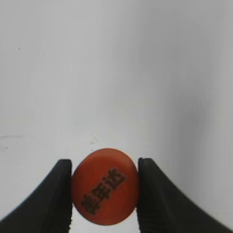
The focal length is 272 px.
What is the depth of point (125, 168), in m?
0.110
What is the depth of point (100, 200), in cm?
10.8
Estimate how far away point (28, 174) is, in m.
0.314
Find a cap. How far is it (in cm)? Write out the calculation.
Position in the image: (106, 186)
Endpoints: (105, 148), (105, 225)
Apparent span = 225 - 148 = 77 px
Real span ~ 3.1 cm
Distance from the camera = focal length * real span / apparent span = 272 * 3.1 / 77 = 11.0 cm
